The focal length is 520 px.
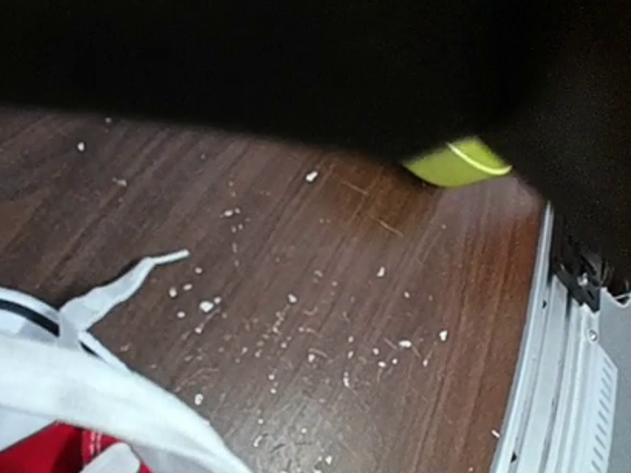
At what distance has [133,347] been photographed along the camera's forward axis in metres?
0.188

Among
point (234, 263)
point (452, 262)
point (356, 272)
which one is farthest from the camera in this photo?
point (452, 262)

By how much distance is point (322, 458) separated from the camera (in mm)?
213

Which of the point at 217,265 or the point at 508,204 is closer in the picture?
the point at 217,265

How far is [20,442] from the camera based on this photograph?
0.115 m

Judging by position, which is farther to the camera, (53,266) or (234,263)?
(234,263)

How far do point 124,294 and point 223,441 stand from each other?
7.1cm

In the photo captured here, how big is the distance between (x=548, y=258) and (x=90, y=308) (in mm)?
361

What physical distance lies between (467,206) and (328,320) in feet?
0.554

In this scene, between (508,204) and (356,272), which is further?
(508,204)

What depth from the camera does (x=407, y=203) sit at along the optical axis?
1.066ft

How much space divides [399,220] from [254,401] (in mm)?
152

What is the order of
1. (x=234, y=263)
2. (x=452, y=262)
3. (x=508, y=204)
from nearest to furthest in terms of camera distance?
(x=234, y=263) → (x=452, y=262) → (x=508, y=204)

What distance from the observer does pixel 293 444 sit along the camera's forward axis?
209mm

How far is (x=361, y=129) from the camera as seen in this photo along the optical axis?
33mm

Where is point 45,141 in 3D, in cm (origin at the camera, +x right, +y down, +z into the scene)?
(-11.7, -4.4, 20.5)

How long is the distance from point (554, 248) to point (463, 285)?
14.9 cm

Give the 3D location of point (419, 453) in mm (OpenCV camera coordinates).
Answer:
(55, 108, 245)

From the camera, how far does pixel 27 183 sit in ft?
0.629

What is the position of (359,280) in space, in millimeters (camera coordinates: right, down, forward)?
(23, 23, 272)

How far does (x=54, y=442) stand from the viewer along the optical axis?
12.2cm

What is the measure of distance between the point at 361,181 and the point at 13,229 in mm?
196

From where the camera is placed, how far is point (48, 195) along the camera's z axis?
0.195 meters
